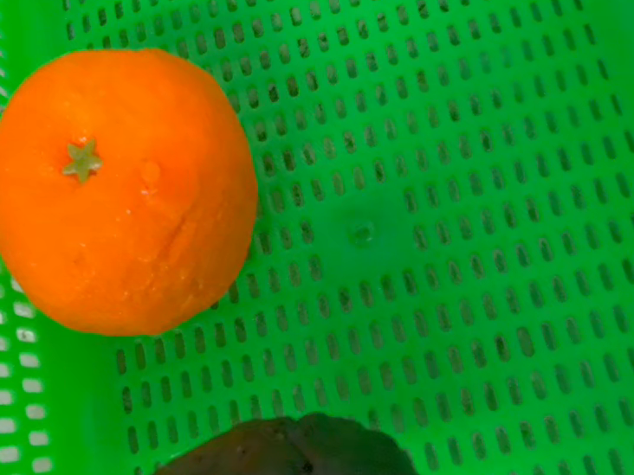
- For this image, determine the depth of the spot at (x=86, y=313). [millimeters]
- 141 millimeters
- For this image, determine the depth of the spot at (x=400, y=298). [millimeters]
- 178 millimeters
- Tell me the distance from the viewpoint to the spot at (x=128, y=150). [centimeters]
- 13.8 centimeters
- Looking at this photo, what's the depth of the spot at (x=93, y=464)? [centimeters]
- 16.1 centimeters
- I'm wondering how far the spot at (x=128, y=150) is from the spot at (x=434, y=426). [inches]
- 4.3 inches
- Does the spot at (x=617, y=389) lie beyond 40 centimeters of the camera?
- nope
